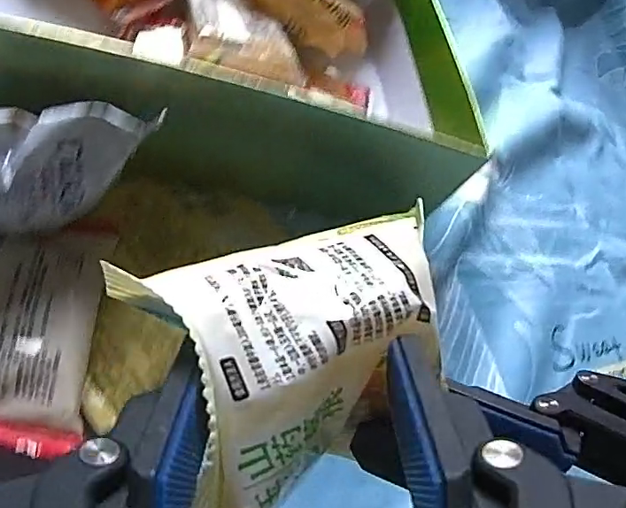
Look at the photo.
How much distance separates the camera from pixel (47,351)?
It's about 16.7 cm away.
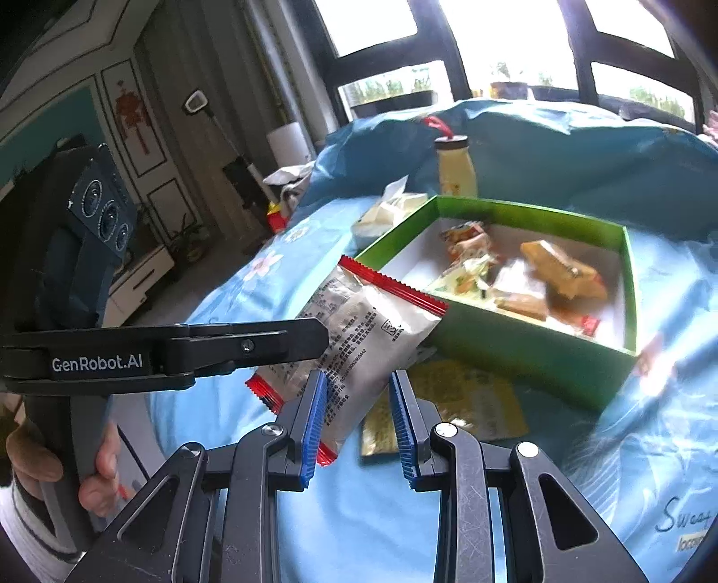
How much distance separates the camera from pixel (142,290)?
It's about 163.5 cm away.
